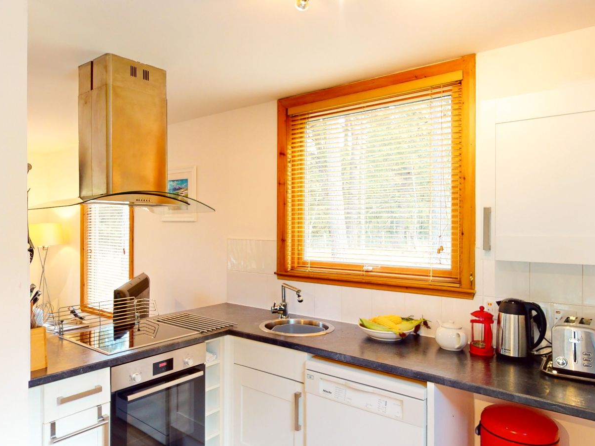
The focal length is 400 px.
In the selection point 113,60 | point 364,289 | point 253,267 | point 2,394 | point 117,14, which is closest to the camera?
point 2,394

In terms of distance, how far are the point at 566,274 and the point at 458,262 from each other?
0.48 meters

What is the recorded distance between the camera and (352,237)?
2535mm

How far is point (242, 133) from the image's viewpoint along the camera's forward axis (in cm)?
306

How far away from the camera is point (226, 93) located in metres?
2.73

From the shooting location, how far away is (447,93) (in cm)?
217

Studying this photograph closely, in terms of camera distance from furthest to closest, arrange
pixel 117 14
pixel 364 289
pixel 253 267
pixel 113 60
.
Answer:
pixel 253 267
pixel 364 289
pixel 113 60
pixel 117 14

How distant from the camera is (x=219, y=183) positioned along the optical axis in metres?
3.20

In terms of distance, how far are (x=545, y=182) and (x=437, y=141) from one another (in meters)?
0.67

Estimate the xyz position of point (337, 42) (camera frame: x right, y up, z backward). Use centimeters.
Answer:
(20, 89, -195)

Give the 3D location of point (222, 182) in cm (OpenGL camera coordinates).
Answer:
(-61, 33, -319)

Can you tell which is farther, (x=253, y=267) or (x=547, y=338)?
(x=253, y=267)

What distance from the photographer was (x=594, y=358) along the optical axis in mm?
1535

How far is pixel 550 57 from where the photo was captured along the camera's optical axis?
1882 mm

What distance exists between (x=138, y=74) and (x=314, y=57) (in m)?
0.96

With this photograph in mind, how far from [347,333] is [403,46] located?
1.55 m

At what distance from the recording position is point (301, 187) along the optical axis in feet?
9.07

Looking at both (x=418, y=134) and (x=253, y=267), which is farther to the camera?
(x=253, y=267)

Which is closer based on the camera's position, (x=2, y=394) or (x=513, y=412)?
(x=2, y=394)

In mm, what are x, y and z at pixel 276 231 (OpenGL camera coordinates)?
(-152, -62, -2846)

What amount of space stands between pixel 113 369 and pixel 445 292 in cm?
168

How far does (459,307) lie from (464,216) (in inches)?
18.9

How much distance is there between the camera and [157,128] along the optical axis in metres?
2.19
